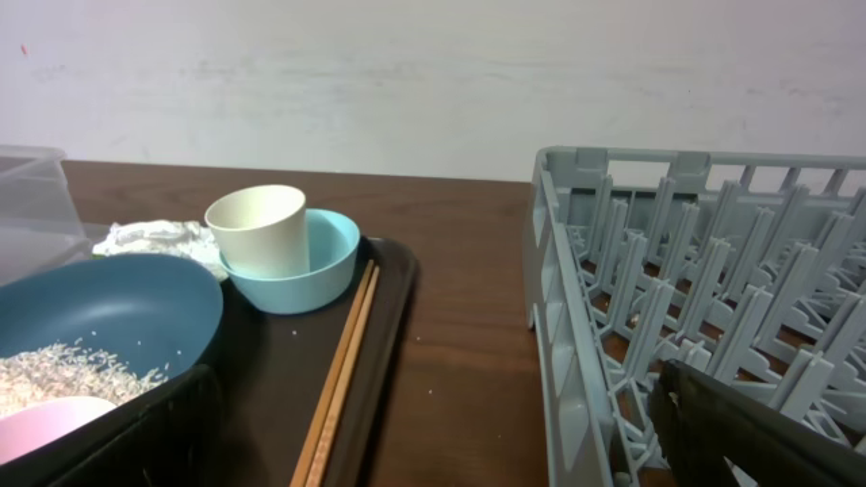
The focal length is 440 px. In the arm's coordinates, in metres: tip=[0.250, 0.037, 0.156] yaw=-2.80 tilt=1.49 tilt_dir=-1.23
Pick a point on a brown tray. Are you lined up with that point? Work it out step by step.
Brown tray: pixel (264, 372)
Spot straight below the gripper: below the picture
Gap right in the picture ≈ -0.125 m
Gap up in the picture ≈ 0.162 m
Picture right, in the arm's axes = (cos(yaw), sin(yaw)) = (cos(-2.80), sin(-2.80)) = (-0.942, -0.335)
Picture up, in the arm's axes = (-sin(yaw), cos(yaw)) = (0.335, -0.942)
Move = gap right · picture right + gap up · picture up = -0.125 · (-0.942, -0.335) + 0.162 · (0.335, -0.942) = (0.172, -0.111) m
New position = tip + move = (0.250, 0.037) + (0.172, -0.111) = (0.422, -0.074) m
Length of the move = √(0.172² + (-0.111)²) = 0.205 m
Lined up (within 0.02 m)? 0.205 ≥ 0.02, so no
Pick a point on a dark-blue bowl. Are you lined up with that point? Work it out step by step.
Dark-blue bowl: pixel (129, 310)
Spot straight below the gripper: below the picture
Gap right in the picture ≈ -0.248 m
Gap up in the picture ≈ 0.211 m
Picture right, in the arm's axes = (cos(yaw), sin(yaw)) = (cos(-2.80), sin(-2.80)) = (-0.942, -0.335)
Picture up, in the arm's axes = (-sin(yaw), cos(yaw)) = (0.335, -0.942)
Move = gap right · picture right + gap up · picture up = -0.248 · (-0.942, -0.335) + 0.211 · (0.335, -0.942) = (0.304, -0.116) m
New position = tip + move = (0.250, 0.037) + (0.304, -0.116) = (0.554, -0.079) m
Length of the move = √(0.304² + (-0.116)²) = 0.325 m
Lined up (within 0.02 m)? 0.325 ≥ 0.02, so no
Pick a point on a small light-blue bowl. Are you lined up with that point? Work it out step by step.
Small light-blue bowl: pixel (314, 275)
Spot straight below the gripper: below the picture
Gap right in the picture ≈ -0.097 m
Gap up in the picture ≈ 0.226 m
Picture right, in the arm's axes = (cos(yaw), sin(yaw)) = (cos(-2.80), sin(-2.80)) = (-0.942, -0.335)
Picture up, in the arm's axes = (-sin(yaw), cos(yaw)) = (0.335, -0.942)
Move = gap right · picture right + gap up · picture up = -0.097 · (-0.942, -0.335) + 0.226 · (0.335, -0.942) = (0.167, -0.180) m
New position = tip + move = (0.250, 0.037) + (0.167, -0.180) = (0.417, -0.143) m
Length of the move = √(0.167² + (-0.180)²) = 0.246 m
Lined up (within 0.02 m)? 0.246 ≥ 0.02, so no
